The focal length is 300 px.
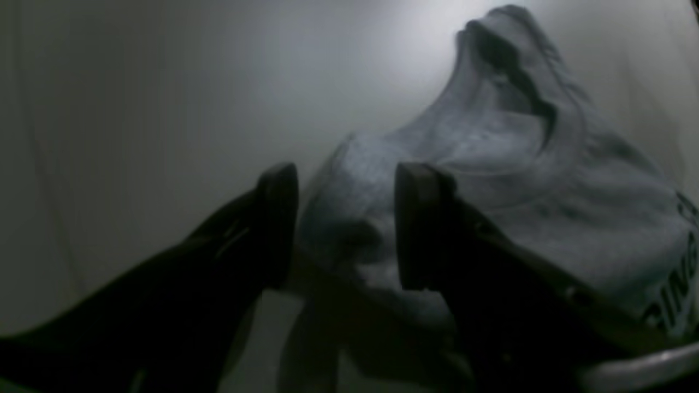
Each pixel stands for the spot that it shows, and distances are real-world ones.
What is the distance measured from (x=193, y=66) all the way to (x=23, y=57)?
6.3 centimetres

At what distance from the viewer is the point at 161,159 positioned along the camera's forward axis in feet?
0.436

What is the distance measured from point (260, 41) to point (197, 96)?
0.044m

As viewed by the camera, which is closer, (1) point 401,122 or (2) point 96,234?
(2) point 96,234

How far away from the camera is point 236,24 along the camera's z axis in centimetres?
15.1

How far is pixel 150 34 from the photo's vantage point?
5.34 inches

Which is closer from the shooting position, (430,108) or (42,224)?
(42,224)

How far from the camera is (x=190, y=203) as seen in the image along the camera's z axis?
13.5cm

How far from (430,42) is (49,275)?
228 mm

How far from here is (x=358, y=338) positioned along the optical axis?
5.80 inches

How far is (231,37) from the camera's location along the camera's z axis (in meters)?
0.149

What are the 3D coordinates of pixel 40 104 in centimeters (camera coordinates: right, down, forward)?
(-12.9, -3.9, 11.9)

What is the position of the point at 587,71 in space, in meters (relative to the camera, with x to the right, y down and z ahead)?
(0.202, -0.112, 0.256)

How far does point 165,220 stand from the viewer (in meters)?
0.130

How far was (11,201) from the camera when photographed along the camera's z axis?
11.2 centimetres

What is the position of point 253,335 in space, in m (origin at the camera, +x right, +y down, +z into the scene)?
(-0.046, 0.061, 0.133)

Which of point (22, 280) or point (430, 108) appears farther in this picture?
point (430, 108)

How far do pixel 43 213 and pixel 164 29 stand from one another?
3.73 inches

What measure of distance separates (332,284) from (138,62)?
0.135 meters

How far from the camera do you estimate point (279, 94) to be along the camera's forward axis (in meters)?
0.155

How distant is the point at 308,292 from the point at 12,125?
0.139m
